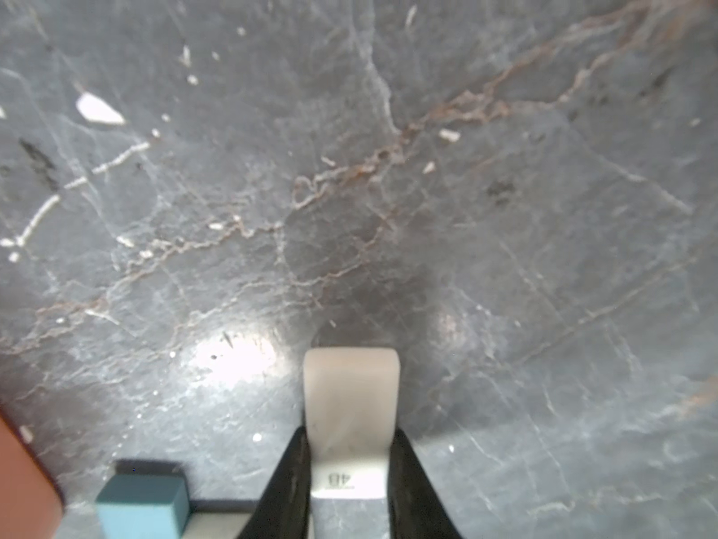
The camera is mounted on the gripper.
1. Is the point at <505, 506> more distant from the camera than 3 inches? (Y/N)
Y
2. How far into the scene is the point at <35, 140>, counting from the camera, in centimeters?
about 6.7 centimeters
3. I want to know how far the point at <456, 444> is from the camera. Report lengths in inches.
about 4.0 inches
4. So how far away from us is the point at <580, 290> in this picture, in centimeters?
about 8.1 centimeters
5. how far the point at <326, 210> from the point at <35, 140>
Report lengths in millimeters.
about 66 millimeters
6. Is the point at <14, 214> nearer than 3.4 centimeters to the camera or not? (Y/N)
N
